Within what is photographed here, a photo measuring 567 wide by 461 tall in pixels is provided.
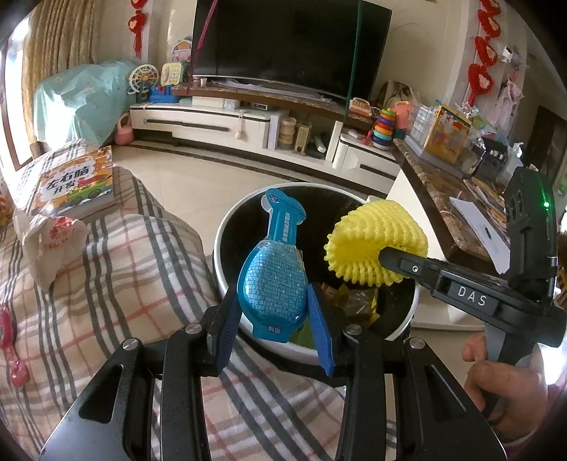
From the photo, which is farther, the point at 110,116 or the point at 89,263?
the point at 110,116

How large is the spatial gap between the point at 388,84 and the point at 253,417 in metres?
1.59

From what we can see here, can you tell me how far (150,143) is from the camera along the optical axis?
139.6cm

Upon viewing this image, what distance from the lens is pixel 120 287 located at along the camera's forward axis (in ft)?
0.48

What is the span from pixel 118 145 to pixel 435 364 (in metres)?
2.01

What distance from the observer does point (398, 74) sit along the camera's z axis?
3.180 feet

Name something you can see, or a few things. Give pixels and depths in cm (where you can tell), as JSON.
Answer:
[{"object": "TV cabinet", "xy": [247, 123], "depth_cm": 116.6}, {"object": "white plastic bag", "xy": [50, 242]}, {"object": "plaid-covered sofa", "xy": [106, 283], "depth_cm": 14.7}, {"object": "round black trash bin", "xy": [226, 226], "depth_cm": 20.0}, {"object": "net", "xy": [375, 242]}, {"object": "blue blister pack", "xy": [274, 276], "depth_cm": 11.5}]

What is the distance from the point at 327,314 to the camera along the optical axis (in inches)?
3.50

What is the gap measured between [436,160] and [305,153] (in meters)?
0.79

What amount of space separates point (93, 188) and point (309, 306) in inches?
11.41

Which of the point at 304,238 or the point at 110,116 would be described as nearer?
the point at 304,238

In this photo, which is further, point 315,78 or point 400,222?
point 315,78

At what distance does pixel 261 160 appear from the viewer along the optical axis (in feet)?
4.33

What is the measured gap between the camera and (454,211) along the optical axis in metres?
0.42

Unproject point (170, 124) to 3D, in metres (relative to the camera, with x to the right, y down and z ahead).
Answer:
(-0.720, -0.764, 1.275)

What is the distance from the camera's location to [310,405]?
0.12 m

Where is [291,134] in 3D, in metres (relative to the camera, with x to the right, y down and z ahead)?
(0.111, -0.587, 1.205)

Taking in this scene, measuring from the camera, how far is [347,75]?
94.7cm
